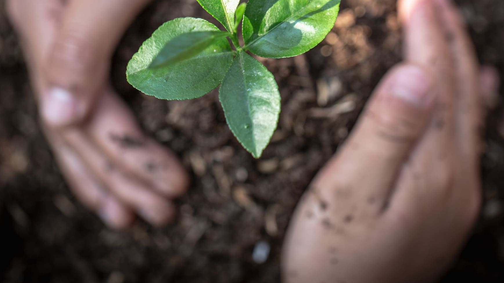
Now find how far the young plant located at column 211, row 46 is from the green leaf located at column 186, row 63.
1.3 centimeters
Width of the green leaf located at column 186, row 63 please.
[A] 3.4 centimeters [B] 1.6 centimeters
A
